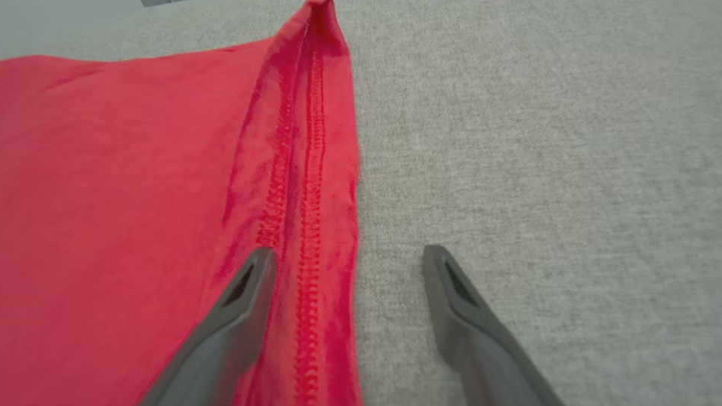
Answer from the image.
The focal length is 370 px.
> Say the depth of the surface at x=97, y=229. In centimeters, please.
Along the camera's viewing axis, the surface at x=97, y=229 is 11.4 cm out.
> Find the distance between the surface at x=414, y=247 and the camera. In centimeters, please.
In camera coordinates, the surface at x=414, y=247 has a depth of 10.9 cm.
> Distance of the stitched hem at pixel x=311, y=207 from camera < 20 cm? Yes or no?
Yes.
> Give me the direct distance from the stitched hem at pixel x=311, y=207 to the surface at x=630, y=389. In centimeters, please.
Measured point to point, the stitched hem at pixel x=311, y=207 and the surface at x=630, y=389 are 9.2 cm apart.
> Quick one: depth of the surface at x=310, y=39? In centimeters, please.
The surface at x=310, y=39 sits 16.8 cm from the camera.
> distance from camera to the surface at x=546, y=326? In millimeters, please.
The surface at x=546, y=326 has a depth from the camera of 93 mm.
